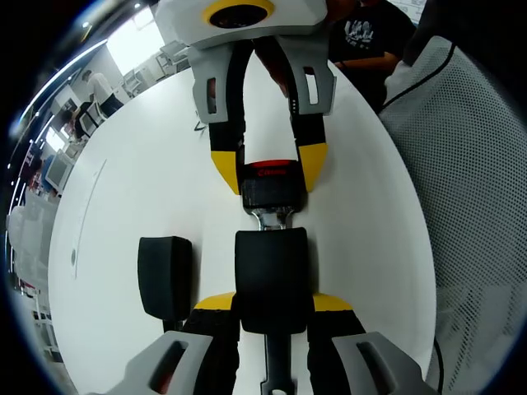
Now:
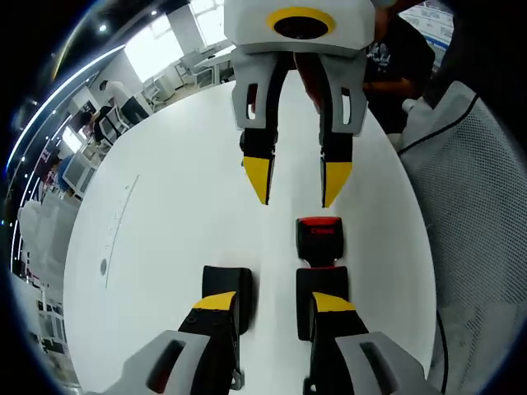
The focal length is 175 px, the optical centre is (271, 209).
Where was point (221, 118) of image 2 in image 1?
[186, 94]
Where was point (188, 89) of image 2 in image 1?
[167, 77]
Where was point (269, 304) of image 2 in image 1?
[216, 286]
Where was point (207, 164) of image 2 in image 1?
[165, 139]
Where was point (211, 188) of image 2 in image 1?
[165, 160]
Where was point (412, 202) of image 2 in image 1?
[396, 161]
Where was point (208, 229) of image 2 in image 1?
[158, 202]
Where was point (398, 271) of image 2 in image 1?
[386, 244]
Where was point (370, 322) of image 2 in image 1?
hidden
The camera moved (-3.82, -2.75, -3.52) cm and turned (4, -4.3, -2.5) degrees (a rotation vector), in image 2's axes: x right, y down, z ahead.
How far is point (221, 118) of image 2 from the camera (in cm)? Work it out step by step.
Same point in image 1: (186, 94)
Lens distortion: too large to triangulate
Estimated depth ~ 36.5 cm
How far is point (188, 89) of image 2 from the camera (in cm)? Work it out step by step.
Same point in image 1: (167, 77)
Lens distortion: too large to triangulate
Estimated depth ~ 265.5 cm
